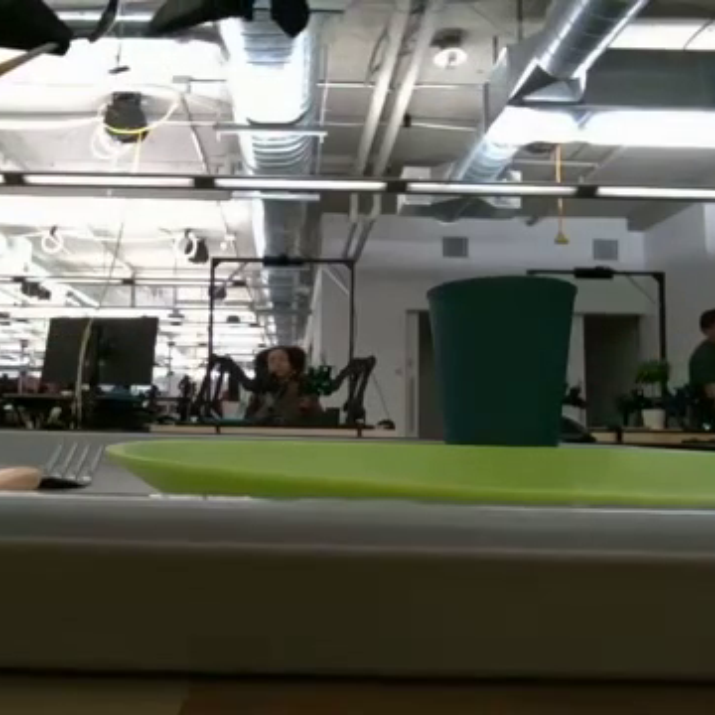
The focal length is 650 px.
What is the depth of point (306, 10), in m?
0.441
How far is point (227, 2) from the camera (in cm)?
42.7
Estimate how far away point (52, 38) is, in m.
0.390
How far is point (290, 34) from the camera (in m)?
0.452
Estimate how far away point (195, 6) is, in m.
0.435
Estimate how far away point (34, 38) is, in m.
0.388
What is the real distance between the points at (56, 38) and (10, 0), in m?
0.030
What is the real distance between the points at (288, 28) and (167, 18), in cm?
8.4
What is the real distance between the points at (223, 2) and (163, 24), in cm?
5.0
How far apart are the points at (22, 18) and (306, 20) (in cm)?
18.4
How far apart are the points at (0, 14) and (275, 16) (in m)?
0.173
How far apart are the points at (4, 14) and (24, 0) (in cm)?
1.6
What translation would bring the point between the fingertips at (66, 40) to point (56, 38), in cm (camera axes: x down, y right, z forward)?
0.3, -0.3, -0.8
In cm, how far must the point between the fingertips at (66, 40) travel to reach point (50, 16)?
1.5
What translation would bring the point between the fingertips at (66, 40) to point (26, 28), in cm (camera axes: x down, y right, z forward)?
0.2, -1.7, -1.8
